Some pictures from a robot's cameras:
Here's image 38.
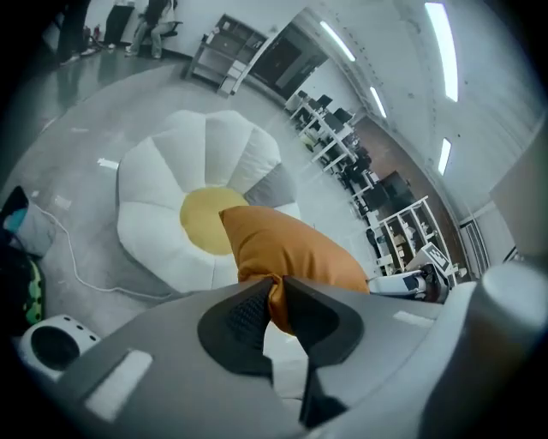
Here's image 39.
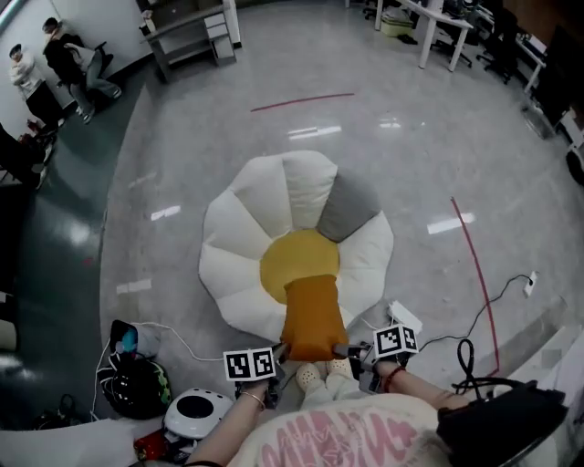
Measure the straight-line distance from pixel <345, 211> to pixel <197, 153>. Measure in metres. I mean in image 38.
approx 3.08 meters
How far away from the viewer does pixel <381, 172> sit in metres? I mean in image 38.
It's about 3.69 meters away.
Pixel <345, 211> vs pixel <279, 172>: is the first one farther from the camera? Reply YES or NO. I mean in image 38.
YES
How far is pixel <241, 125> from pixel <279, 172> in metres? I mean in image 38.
About 0.33 meters apart.
